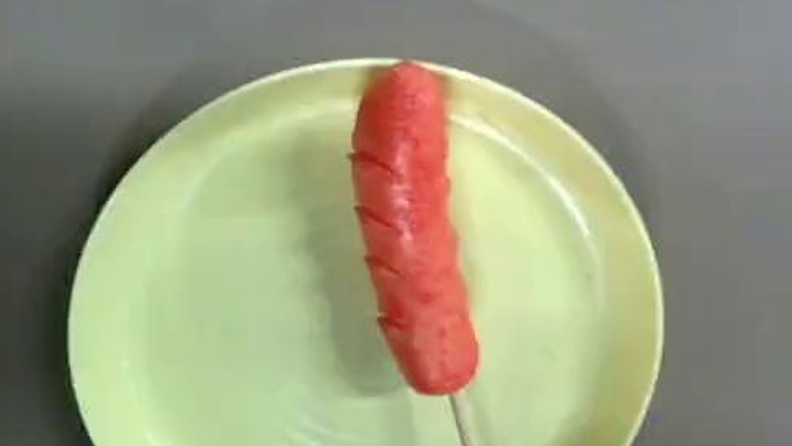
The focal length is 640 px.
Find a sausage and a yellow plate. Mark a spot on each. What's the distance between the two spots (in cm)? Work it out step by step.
Sausage: at (418, 236), depth ~ 17.4 cm
Yellow plate: at (249, 441), depth ~ 21.9 cm
Offset in the image plane ~ 8.8 cm
Depth offset = 21.9 - 17.4 = 4.5 cm
Straight-line distance = sqrt(offset in the image plane**2 + depth offset**2) = sqrt(8.8**2 + 4.5**2) = 9.9 cm
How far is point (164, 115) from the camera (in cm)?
18.4
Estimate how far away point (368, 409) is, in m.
0.221
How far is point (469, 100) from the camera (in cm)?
17.8
